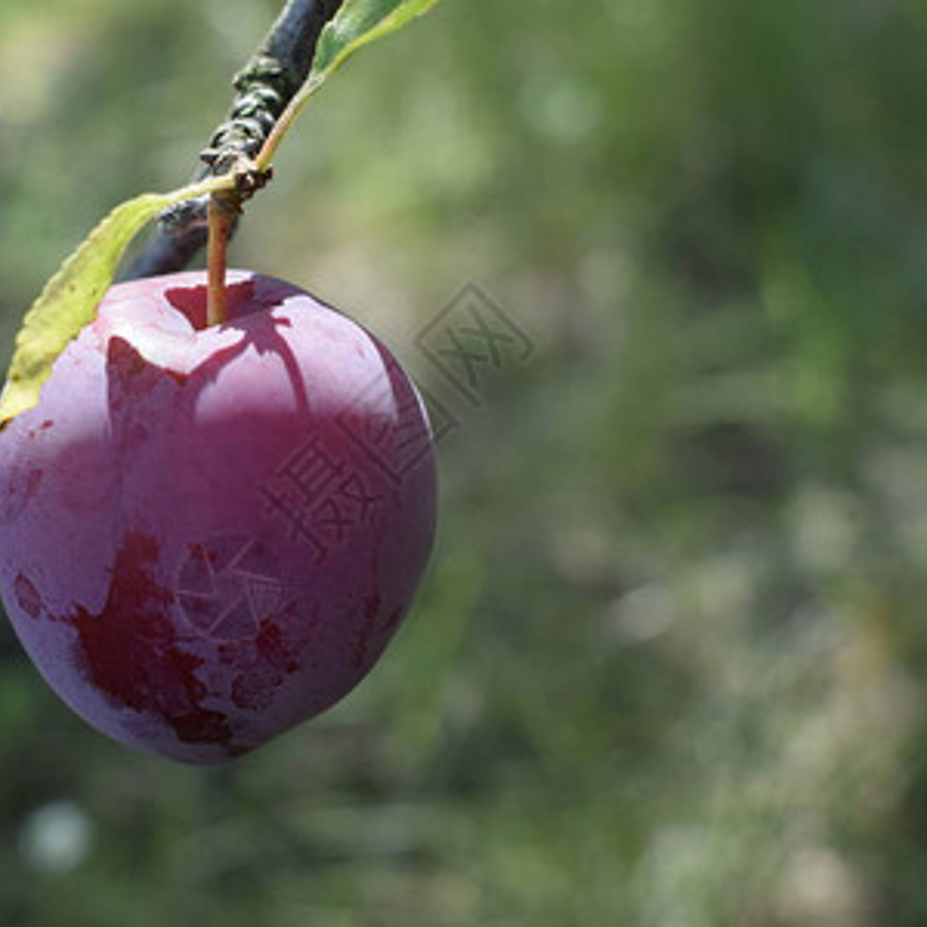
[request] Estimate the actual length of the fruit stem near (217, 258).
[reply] 0.5 inches
